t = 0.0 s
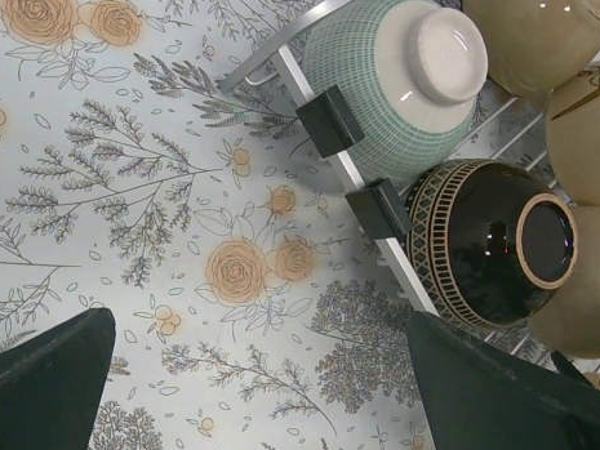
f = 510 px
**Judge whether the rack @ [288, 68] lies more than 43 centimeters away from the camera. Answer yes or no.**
no

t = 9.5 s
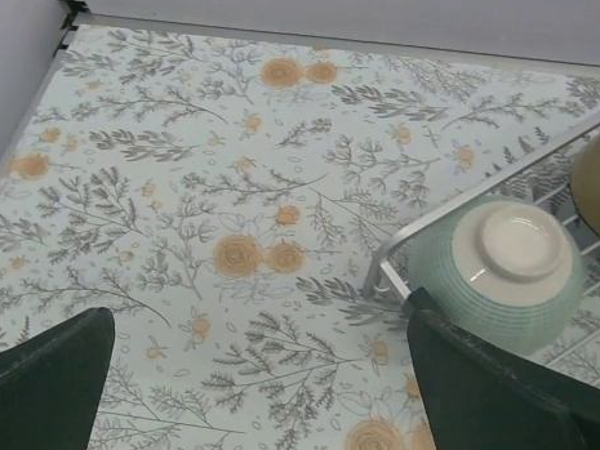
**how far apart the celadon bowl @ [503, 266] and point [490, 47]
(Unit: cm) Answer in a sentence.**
A string stretched from the celadon bowl @ [503, 266] to point [490, 47] would measure 31.7 centimeters.

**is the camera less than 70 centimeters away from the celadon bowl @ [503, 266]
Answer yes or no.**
yes

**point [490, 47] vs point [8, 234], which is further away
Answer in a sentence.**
Checking point [490, 47] against point [8, 234], the farther from the camera turns out to be point [490, 47].

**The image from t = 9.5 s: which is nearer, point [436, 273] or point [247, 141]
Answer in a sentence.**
Between point [436, 273] and point [247, 141], the one that comes first in depth is point [436, 273].

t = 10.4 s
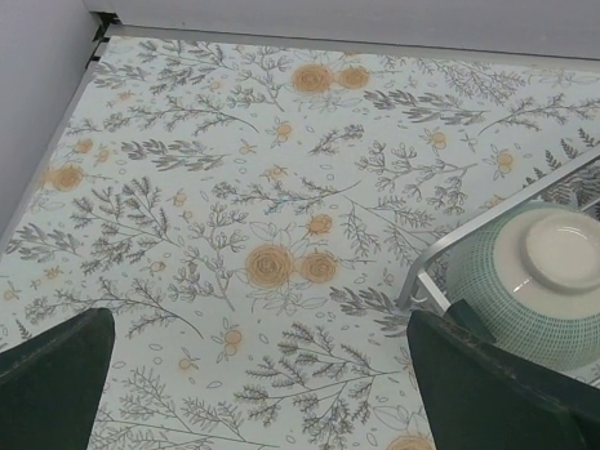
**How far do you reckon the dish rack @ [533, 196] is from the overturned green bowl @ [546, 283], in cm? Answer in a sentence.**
Measured point to point, the dish rack @ [533, 196] and the overturned green bowl @ [546, 283] are 6.1 centimeters apart.

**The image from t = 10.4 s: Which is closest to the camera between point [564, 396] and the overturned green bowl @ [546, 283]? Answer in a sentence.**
Out of point [564, 396] and the overturned green bowl @ [546, 283], closest to the camera is point [564, 396].

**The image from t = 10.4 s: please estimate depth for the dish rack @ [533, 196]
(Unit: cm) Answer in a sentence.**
From where the picture was taken, the dish rack @ [533, 196] is about 32.2 centimeters away.

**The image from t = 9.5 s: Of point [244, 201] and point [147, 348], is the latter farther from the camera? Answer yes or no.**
no

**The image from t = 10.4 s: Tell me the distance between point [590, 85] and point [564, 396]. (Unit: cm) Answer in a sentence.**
Point [564, 396] lies at a distance from point [590, 85] of about 46.9 centimeters.

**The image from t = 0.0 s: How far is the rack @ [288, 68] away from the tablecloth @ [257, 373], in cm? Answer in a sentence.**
The segment joining the rack @ [288, 68] and the tablecloth @ [257, 373] has a length of 17.8 centimeters.

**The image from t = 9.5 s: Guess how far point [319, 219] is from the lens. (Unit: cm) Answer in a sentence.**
The estimated depth of point [319, 219] from the camera is 43.3 centimeters.

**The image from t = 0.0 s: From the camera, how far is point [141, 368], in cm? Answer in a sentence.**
Measured from the camera, point [141, 368] is 27.5 centimeters away.

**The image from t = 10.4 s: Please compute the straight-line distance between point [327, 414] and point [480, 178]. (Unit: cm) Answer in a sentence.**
From point [327, 414] to point [480, 178] it is 23.3 centimeters.

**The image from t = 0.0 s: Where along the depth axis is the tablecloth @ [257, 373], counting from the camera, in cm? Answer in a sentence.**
Seen from the camera, the tablecloth @ [257, 373] lies at a depth of 30.9 centimeters.

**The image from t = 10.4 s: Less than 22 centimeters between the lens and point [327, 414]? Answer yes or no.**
no

